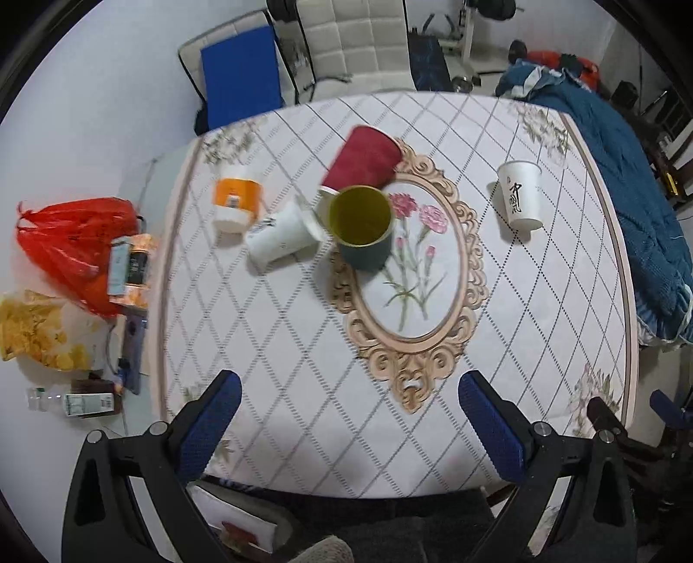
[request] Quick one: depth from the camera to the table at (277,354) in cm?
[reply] 35.1
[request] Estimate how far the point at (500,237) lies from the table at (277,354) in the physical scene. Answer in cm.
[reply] 36.0
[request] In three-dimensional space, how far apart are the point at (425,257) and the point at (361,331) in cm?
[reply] 13.1
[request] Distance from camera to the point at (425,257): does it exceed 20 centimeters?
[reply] Yes.
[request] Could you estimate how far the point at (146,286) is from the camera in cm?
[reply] 38.1
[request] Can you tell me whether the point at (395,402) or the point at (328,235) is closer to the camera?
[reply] point at (395,402)
